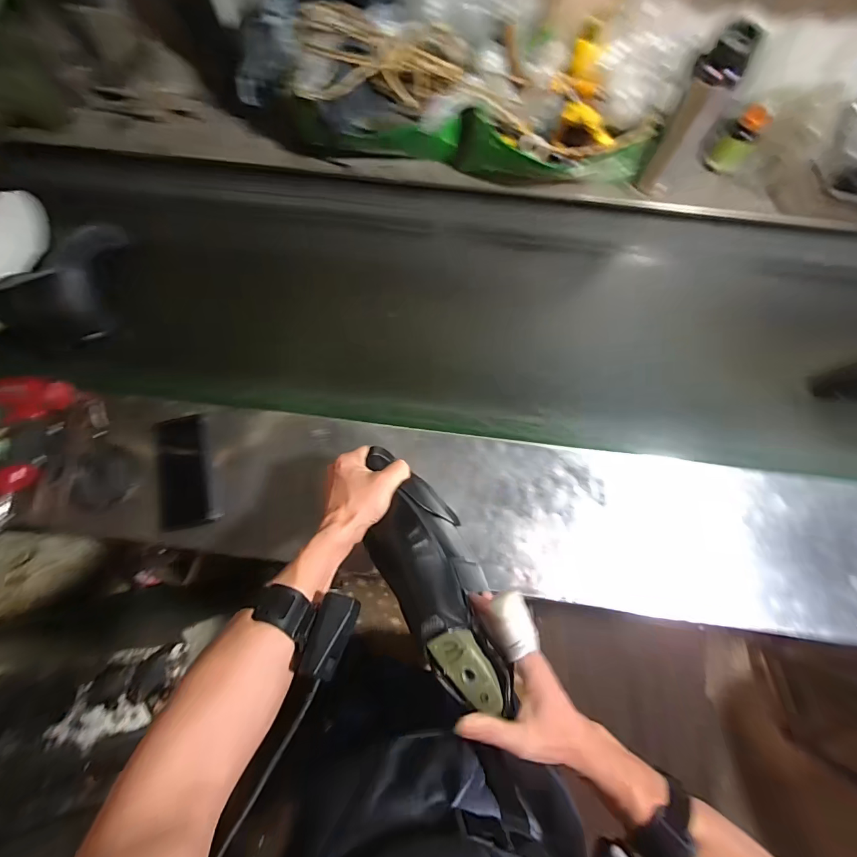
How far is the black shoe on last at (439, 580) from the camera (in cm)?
45.7
